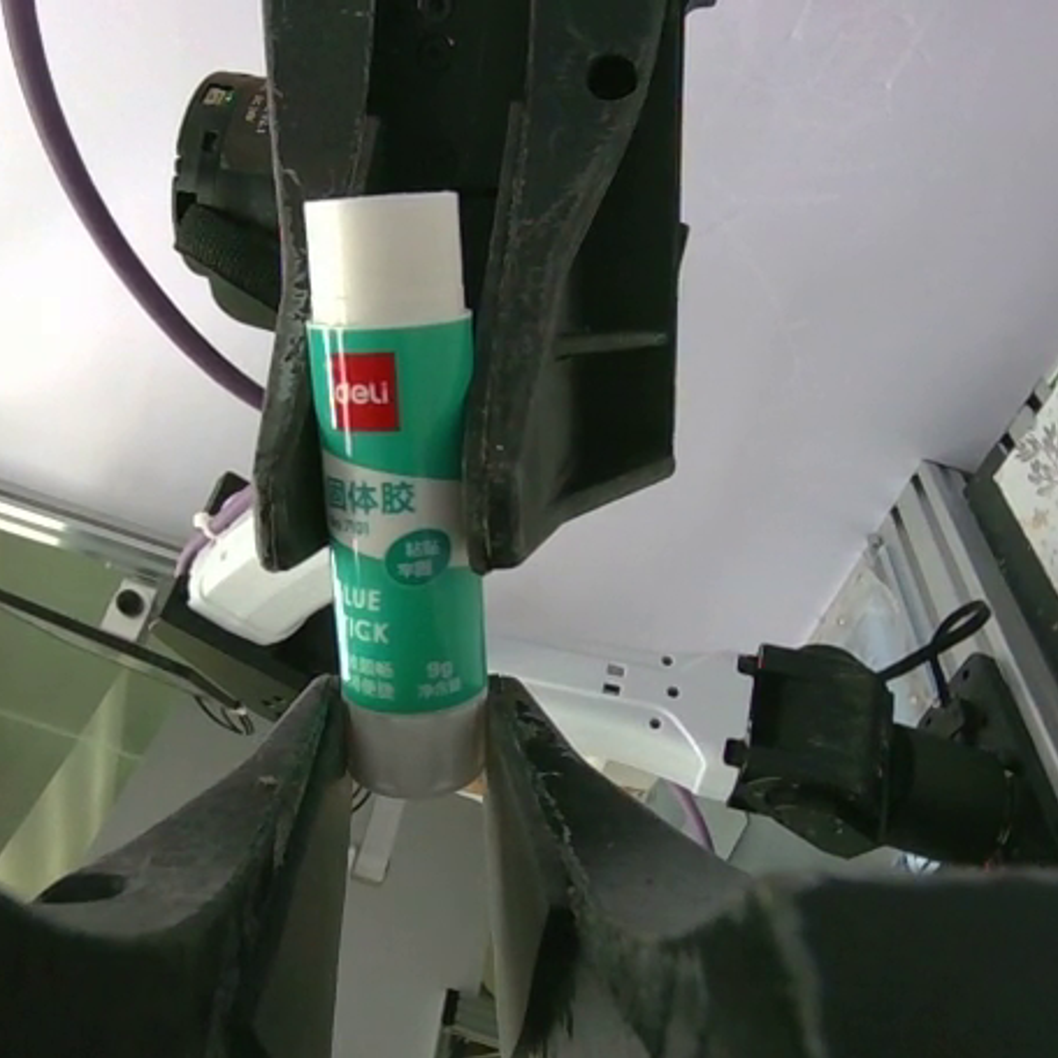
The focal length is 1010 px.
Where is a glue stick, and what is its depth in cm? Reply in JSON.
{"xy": [388, 307], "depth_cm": 11.0}
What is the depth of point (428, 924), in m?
2.48
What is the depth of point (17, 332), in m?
0.82
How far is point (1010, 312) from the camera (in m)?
0.66
